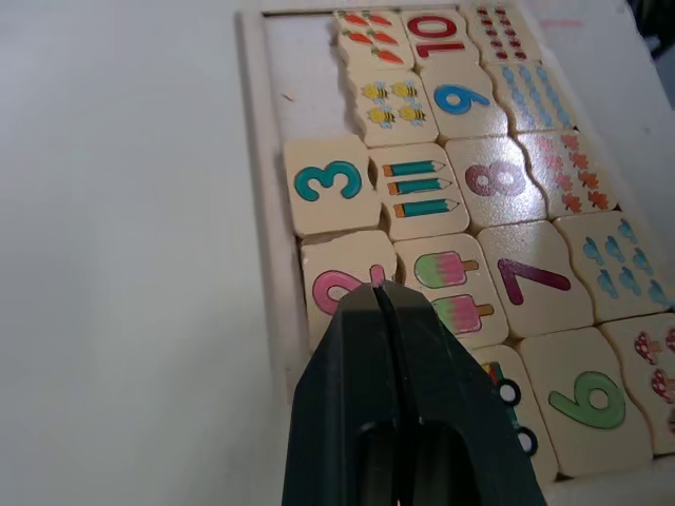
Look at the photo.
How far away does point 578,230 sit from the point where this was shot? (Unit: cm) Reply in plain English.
Measured from the camera, point 578,230 is 13.6 centimeters away.
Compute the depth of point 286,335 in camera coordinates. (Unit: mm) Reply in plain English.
Seen from the camera, point 286,335 lies at a depth of 115 millimeters.
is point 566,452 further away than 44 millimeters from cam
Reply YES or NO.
YES
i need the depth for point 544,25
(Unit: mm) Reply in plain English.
Point 544,25 appears at a camera distance of 189 millimeters.
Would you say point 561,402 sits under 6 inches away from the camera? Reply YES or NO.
YES
